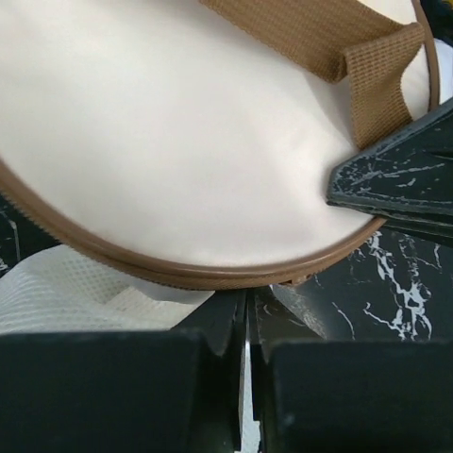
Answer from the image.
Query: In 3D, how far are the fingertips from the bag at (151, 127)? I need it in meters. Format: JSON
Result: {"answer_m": 0.069}
